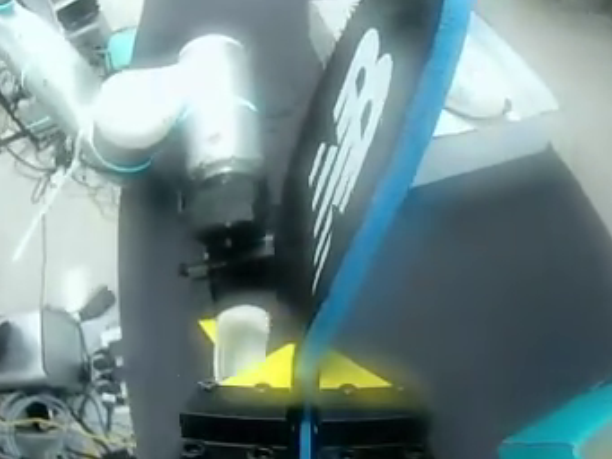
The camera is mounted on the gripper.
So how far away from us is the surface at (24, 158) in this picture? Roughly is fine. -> 170 centimetres
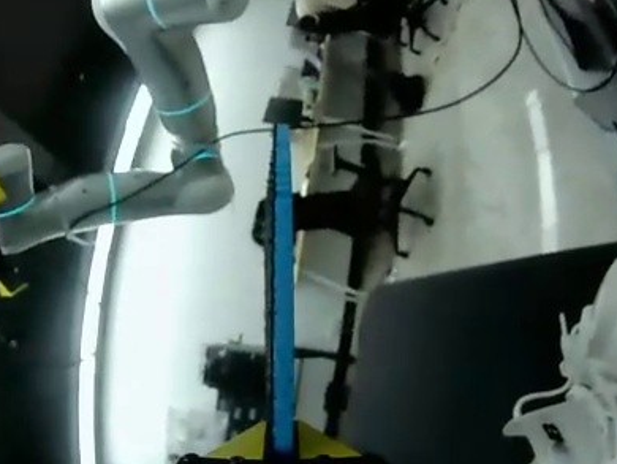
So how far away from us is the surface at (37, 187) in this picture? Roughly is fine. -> 216 centimetres
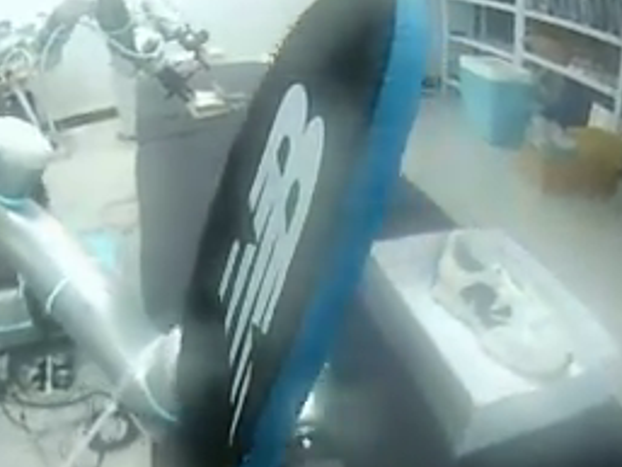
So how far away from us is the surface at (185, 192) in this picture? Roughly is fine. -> 130 centimetres
